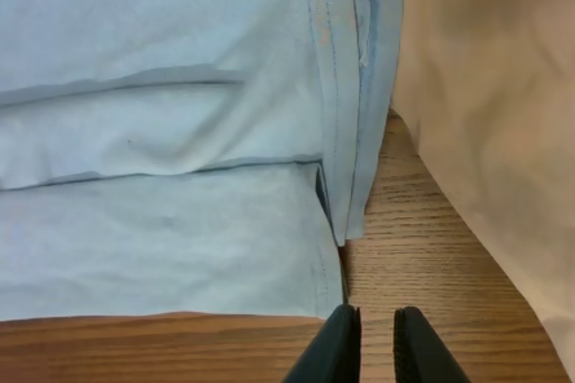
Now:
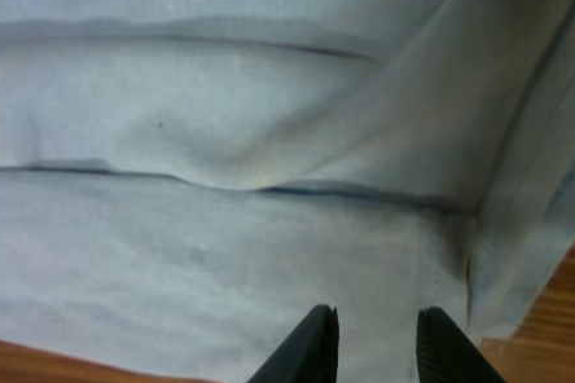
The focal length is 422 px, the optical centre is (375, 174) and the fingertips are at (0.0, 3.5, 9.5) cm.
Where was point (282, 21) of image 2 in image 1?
[191, 67]
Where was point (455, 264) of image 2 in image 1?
[314, 193]
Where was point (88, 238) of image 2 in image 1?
[90, 223]
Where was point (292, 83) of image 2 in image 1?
[200, 103]
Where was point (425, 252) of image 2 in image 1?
[297, 189]
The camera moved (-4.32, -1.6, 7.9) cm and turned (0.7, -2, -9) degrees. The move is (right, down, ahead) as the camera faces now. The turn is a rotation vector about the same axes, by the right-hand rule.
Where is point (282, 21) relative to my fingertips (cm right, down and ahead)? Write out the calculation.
Match in image 1: (191, 67)
Lens distortion: small
Without the rotation = (191, 67) rotated by (-0.7, 2, 9) degrees = (227, 48)
Disparity in x = 227 − 282 = -55 px
Pixels from centre = 227 − 375 = -148 px
Depth = (focal length × move right − pixels from centre × move ahead) ÷ disparity = (422 × (-4.32) − (-148) × 7.9) ÷ (-55) = (-1823.04 − (-1169.2)) ÷ (-55) = -653.84 ÷ (-55) = 11.9 cm
Right of the camera = (x − centre x) × depth ÷ focal length = (282 − 375) × 11.9 ÷ 422 = -2.6 cm
Down from the camera = (y − centre y) × depth ÷ focal length = (21 − 174) × 11.9 ÷ 422 = -4.3 cm
Offset = (right, down, depth) − fingertips = (-2.6, -4.3, 11.9) − (0.0, 3.5, 9.5) = (-2.6, -7.8, 2.4) cm
Would the fingertips close on that exact spot? no
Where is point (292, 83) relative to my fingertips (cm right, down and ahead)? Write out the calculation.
Match in image 1: (200, 103)
Lens distortion: small
Without the rotation = (200, 103) rotated by (-0.7, 2, 9) degrees = (230, 84)
Disparity in x = 230 − 292 = -62 px
Pixels from centre = 230 − 375 = -145 px
Depth = (focal length × move right − pixels from centre × move ahead) ÷ disparity = (422 × (-4.32) − (-145) × 7.9) ÷ (-62) = (-1823.04 − (-1145.5)) ÷ (-62) = -677.54 ÷ (-62) = 10.9 cm
Right of the camera = (x − centre x) × depth ÷ focal length = (292 − 375) × 10.9 ÷ 422 = -2.1 cm
Down from the camera = (y − centre y) × depth ÷ focal length = (83 − 174) × 10.9 ÷ 422 = -2.4 cm
Offset = (right, down, depth) − fingertips = (-2.1, -2.4, 10.9) − (0.0, 3.5, 9.5) = (-2.1, -5.9, 1.4) cm
Would the fingertips close on that exact spot? no
